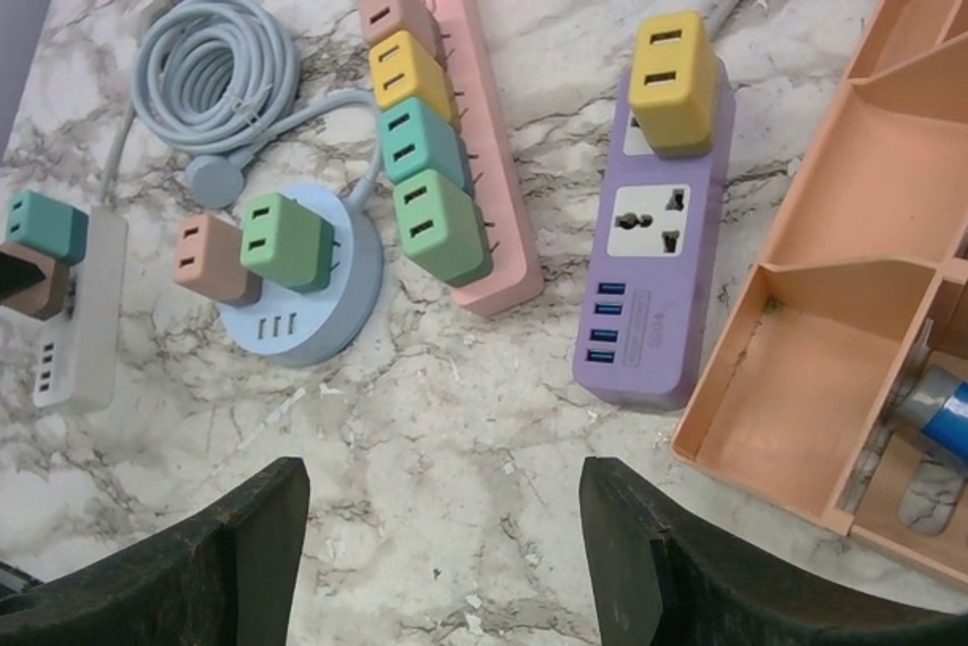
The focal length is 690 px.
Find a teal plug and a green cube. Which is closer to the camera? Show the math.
Teal plug: at (48, 226), depth ≈ 48.7 cm
Green cube: at (286, 231), depth ≈ 36.2 cm
Comparison: 36.2 < 48.7
Answer: green cube
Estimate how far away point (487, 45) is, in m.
0.41
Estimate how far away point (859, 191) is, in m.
0.27
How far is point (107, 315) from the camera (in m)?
0.52
